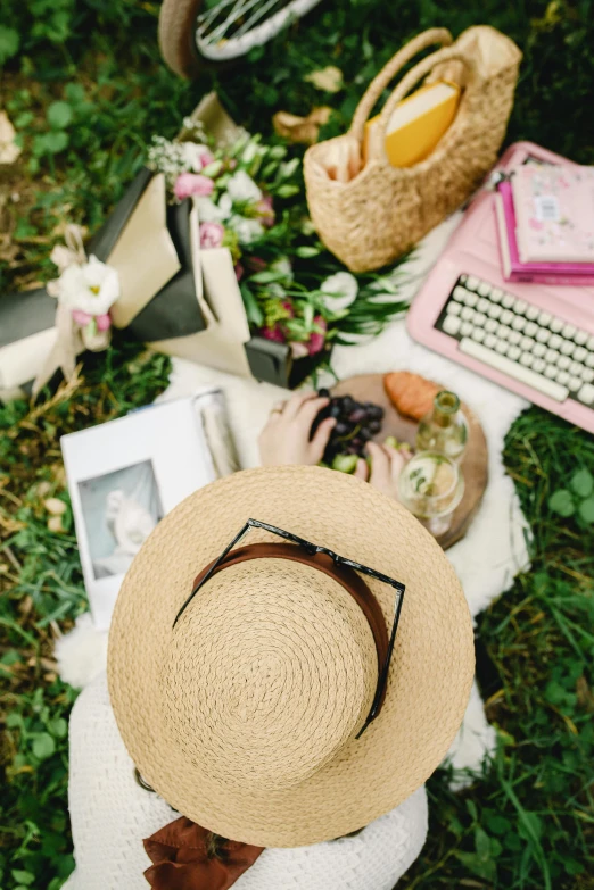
Q: Camera-to-woven straw tote bag range?
A: Approx. 4.0 feet.
Q: how long is the thing, the woven straw tote bag
A: Approx. 1.2 feet.
Q: Depth reading at the open magazine?
A: Approx. 4.1 feet.
